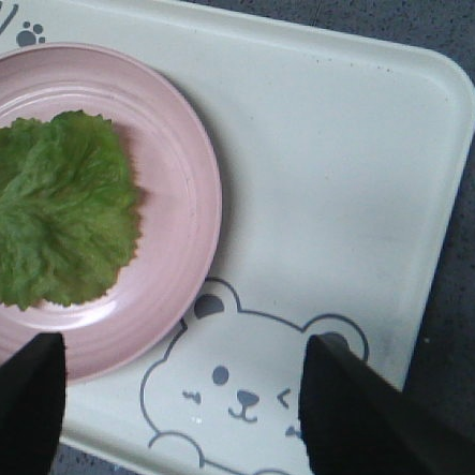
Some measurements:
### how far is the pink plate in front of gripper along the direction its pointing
around 235 millimeters

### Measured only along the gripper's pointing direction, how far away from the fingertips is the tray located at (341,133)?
around 191 millimeters

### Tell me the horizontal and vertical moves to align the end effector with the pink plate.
86 millimeters left / 45 millimeters up

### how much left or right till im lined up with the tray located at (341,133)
86 millimeters right

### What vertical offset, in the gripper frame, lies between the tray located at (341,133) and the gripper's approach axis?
21 millimeters up

